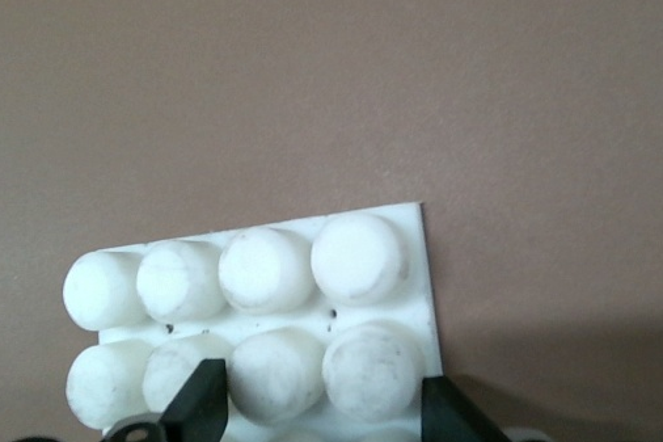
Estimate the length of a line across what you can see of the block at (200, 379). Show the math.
Real span ≈ 12.1 cm
Endpoints: (67, 392), (439, 357)
Apparent span = √((439 - 67)² + (392 - 357)²) = 374 px
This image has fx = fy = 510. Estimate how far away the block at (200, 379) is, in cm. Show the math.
Depth = focal length · real span / apparent span = 510 · 12.1 / 374 = 16.5 cm
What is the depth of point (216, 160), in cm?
19.1
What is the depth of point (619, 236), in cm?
14.2
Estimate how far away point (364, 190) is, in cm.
17.0
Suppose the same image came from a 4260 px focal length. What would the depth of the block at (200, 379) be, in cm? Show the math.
Depth = focal length · real span / apparent span = 4260 · 12.1 / 374 = 137.8 cm
